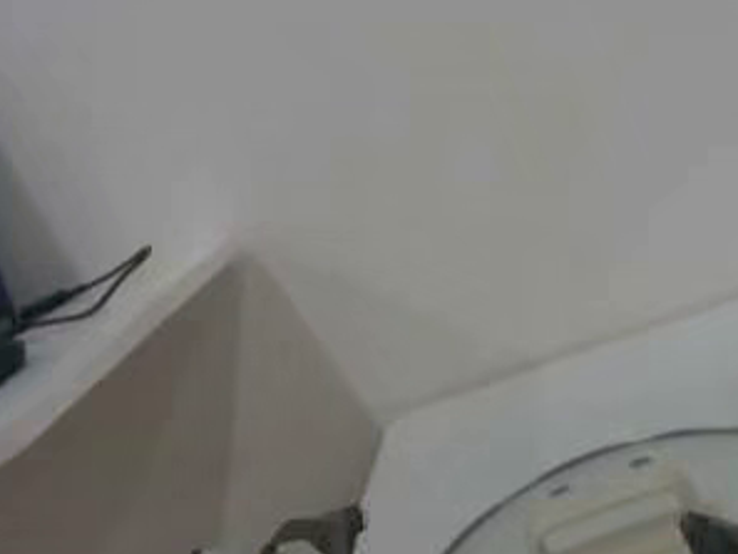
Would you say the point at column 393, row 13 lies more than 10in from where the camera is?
yep
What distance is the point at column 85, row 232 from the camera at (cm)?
73.7
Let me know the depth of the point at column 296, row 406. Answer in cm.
75.0
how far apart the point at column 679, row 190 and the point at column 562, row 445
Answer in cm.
22.9
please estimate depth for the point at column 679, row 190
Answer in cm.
62.4
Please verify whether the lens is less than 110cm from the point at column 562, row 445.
yep
